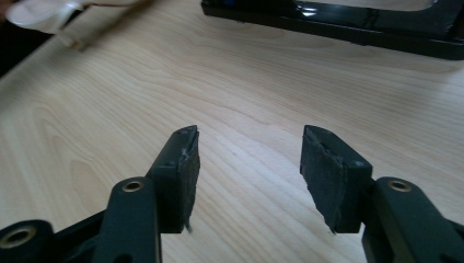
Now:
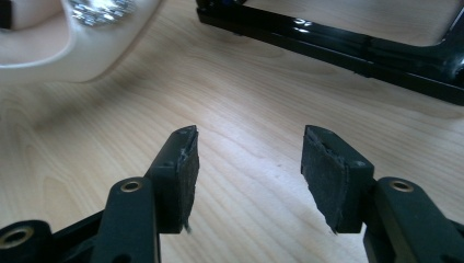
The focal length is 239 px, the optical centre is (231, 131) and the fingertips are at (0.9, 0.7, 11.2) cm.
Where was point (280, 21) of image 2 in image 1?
[280, 4]
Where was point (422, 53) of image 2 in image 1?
[415, 16]
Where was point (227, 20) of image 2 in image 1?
[229, 9]
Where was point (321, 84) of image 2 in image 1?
[321, 56]
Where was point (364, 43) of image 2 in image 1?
[362, 14]
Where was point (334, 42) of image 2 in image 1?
[332, 16]
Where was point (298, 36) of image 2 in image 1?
[298, 16]
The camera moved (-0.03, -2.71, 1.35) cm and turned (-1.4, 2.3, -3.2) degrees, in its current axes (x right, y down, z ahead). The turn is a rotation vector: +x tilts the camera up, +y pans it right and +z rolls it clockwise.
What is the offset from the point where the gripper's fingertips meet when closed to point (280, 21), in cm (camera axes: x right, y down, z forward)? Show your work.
Same point in image 1: (280, 4)
Lens distortion: small
With the camera's turn undone = (280, 4) rotated by (1.4, -2.3, 3.2) degrees = (278, 0)
Disparity in y = 0 - 21 = -21 px
Pixels from centre = 0 - 131 = -131 px
Depth = (focal length * move down - pixels from centre * move ahead) / disparity = (239 * (-2.71) - (-131) * 1.35) / (-21) = (-647.69 - (-176.85)) / (-21) = -470.84 / (-21) = 22.4 cm
Right of the camera = (x - centre x) * depth / focal length = (280 - 231) * 22.4 / 239 = 4.6 cm
Down from the camera = (y - centre y) * depth / focal length = (21 - 131) * 22.4 / 239 = -10.3 cm
Offset = (right, down, depth) - fingertips = (4.6, -10.3, 22.4) - (0.9, 0.7, 11.2) = (3.7, -11.0, 11.2) cm
Between the fingers? no
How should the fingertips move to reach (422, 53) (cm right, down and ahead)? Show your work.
Same point in image 1: (415, 16)
Lens distortion: small
With the camera's turn undone = (415, 16) rotated by (1.4, -2.3, 3.2) degrees = (408, 22)
Disparity in y = 22 - 53 = -31 px
Pixels from centre = 22 - 131 = -109 px
Depth = (focal length * move down - pixels from centre * move ahead) / disparity = (239 * (-2.71) - (-109) * 1.35) / (-31) = (-647.69 - (-147.15)) / (-31) = -500.54 / (-31) = 16.1 cm
Right of the camera: about 13.0 cm
Down from the camera: about -5.4 cm
Offset = (right, down, depth) - fingertips = (13.0, -5.4, 16.1) - (0.9, 0.7, 11.2) = (12.1, -6.1, 4.9) cm
Between the fingers? no
